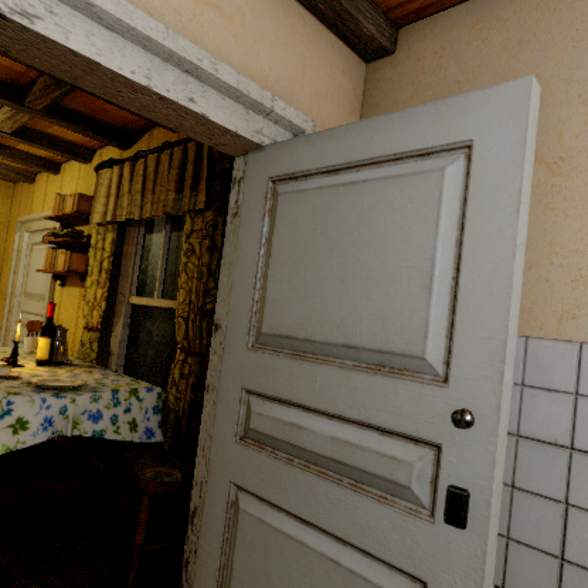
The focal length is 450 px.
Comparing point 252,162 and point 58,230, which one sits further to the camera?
point 58,230

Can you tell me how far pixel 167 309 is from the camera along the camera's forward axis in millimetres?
3471

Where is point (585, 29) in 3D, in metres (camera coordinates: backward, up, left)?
(-1.71, 0.98, -1.08)

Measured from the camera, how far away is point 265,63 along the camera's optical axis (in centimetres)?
187

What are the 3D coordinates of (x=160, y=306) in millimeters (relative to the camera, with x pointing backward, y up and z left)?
(-3543, -103, 1050)

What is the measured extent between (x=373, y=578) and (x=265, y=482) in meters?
0.49

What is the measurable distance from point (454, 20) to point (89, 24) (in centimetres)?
158

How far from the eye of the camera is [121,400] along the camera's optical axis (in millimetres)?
2743

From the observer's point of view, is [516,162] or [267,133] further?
[267,133]

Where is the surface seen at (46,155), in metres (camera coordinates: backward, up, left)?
(-5.01, 1.53, 2.75)

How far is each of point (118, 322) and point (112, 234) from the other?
0.74m

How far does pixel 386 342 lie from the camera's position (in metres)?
1.38

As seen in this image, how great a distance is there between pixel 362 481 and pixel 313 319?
541 mm

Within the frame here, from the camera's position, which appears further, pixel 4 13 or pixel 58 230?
pixel 58 230

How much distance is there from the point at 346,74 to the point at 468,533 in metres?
2.04

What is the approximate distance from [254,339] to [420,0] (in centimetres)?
170

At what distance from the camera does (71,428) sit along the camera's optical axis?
2.45 m

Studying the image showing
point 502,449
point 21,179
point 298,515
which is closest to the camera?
point 502,449

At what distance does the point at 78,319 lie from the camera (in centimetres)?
440

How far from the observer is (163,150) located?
3.37m

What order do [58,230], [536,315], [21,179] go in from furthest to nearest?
[21,179], [58,230], [536,315]

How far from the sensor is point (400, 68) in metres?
2.24

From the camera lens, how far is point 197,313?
282cm
